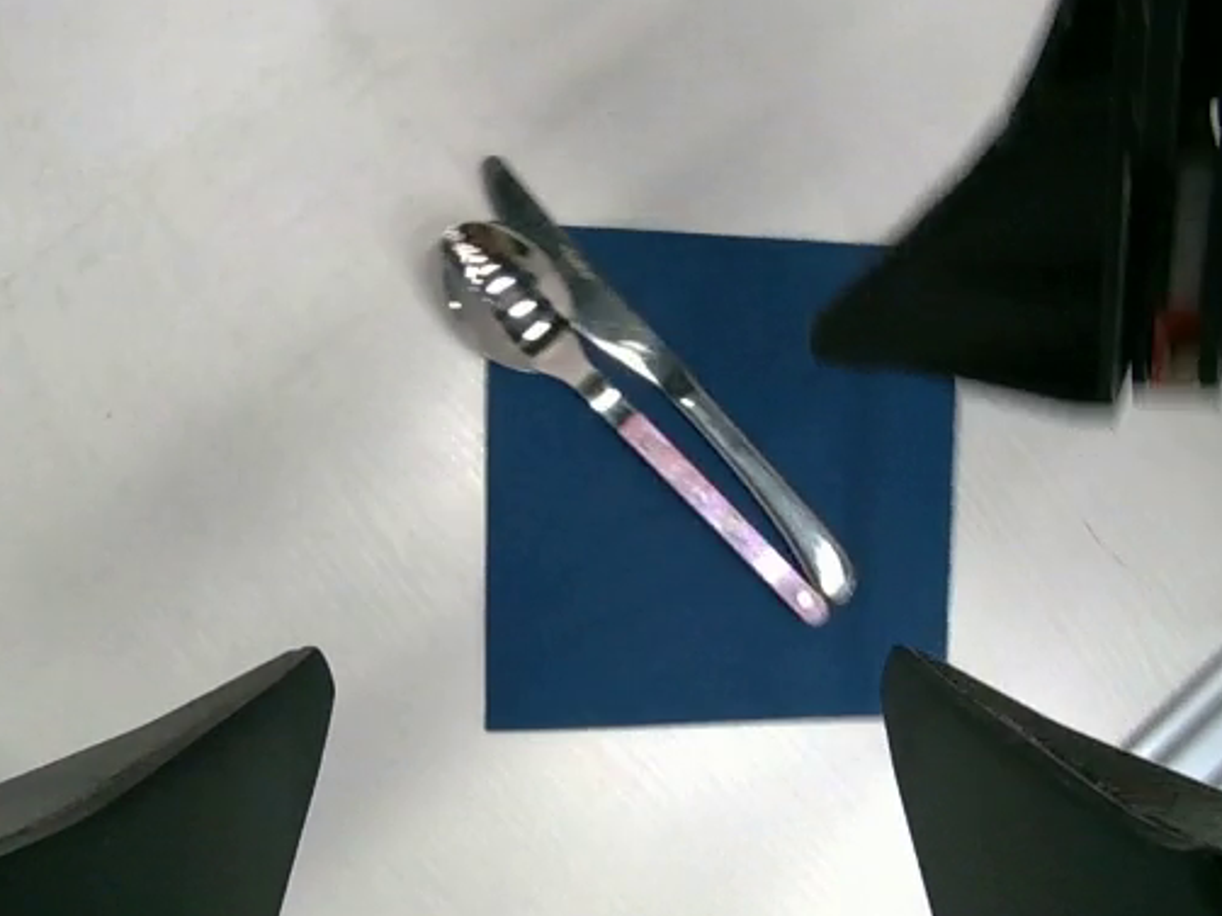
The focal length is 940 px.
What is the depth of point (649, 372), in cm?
37.0
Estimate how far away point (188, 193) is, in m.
0.336
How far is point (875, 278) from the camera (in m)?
0.226
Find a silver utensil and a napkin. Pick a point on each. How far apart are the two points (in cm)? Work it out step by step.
Silver utensil: pixel (603, 319), depth ≈ 36.4 cm
Napkin: pixel (625, 618), depth ≈ 38.3 cm
Offset across the image ≈ 11.7 cm
Depth offset = 38.3 − 36.4 = 1.9 cm
Straight-line distance = √(offset across the image² + depth offset²) = √(11.7² + 1.9²) = 11.9 cm
